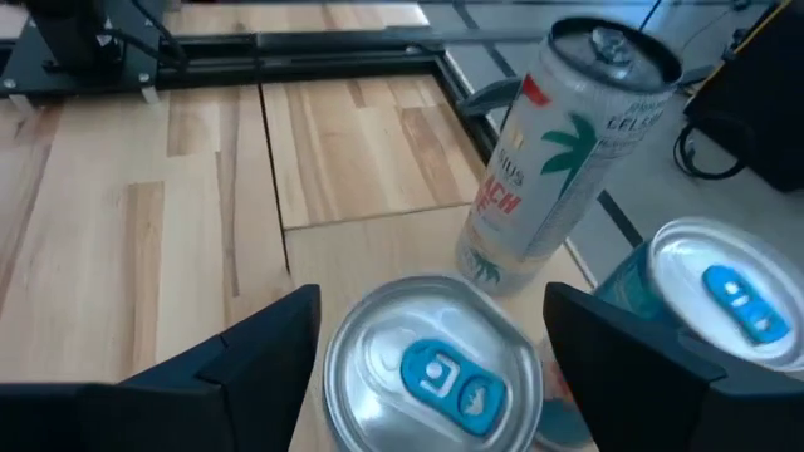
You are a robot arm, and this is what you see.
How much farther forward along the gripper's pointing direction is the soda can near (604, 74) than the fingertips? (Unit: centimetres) roughly 6.7cm
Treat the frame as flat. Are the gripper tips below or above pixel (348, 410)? above
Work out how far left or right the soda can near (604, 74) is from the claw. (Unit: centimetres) right 6.7cm
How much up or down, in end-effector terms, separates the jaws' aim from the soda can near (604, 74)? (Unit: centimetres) up 5.6cm
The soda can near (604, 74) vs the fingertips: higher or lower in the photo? higher
